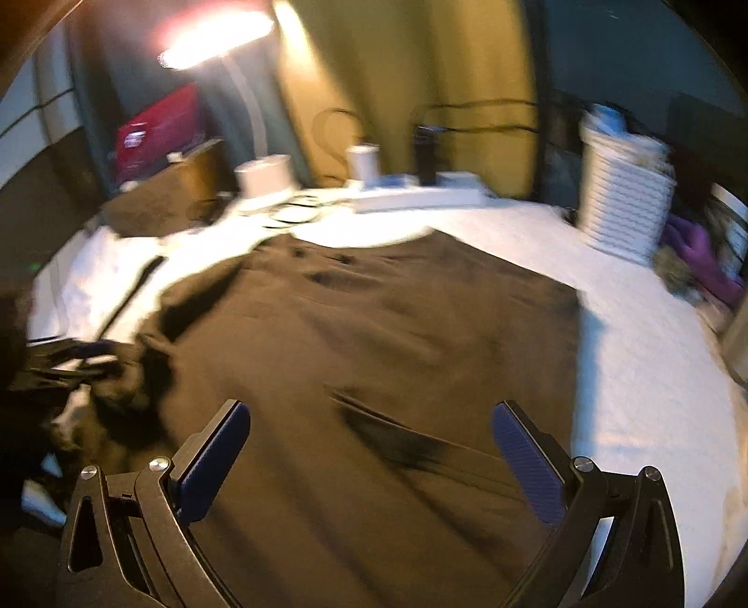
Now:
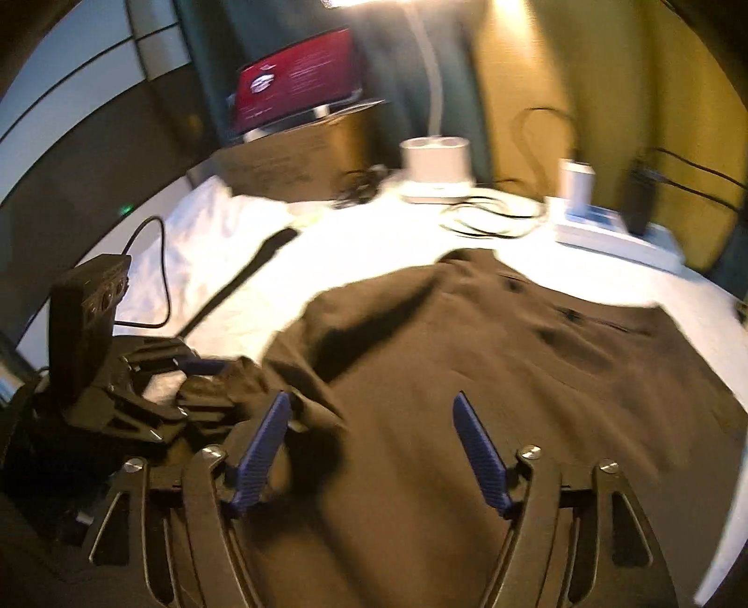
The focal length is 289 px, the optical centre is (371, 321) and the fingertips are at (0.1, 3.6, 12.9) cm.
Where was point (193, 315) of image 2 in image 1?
[97, 333]
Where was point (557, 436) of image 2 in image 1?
[321, 341]
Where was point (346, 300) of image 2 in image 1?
[179, 287]
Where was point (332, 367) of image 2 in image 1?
[174, 332]
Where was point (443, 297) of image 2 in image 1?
[246, 272]
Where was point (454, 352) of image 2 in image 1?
[250, 305]
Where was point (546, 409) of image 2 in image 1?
[311, 325]
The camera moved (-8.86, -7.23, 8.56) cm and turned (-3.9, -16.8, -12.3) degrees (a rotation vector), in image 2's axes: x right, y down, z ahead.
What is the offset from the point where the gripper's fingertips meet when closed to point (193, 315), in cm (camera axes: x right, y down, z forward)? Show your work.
Same point in image 1: (97, 333)
Lens distortion: too large to triangulate
Depth ~ 29.0 cm
Right of the camera ~ -20.6 cm
Down from the camera ~ -0.7 cm
Offset = (right, down, depth) - fingertips = (-20.6, -0.7, 29.0) - (0.1, 3.6, 12.9) = (-20.7, -4.3, 16.1) cm
Between the fingers? no
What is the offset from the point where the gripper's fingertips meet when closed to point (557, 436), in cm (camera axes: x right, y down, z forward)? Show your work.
Same point in image 1: (321, 341)
Lens distortion: too large to triangulate
Depth ~ 14.0 cm
Right of the camera ~ 11.4 cm
Down from the camera ~ 7.1 cm
Offset = (right, down, depth) - fingertips = (11.4, 7.1, 14.0) - (0.1, 3.6, 12.9) = (11.3, 3.5, 1.1) cm
Between the fingers? no
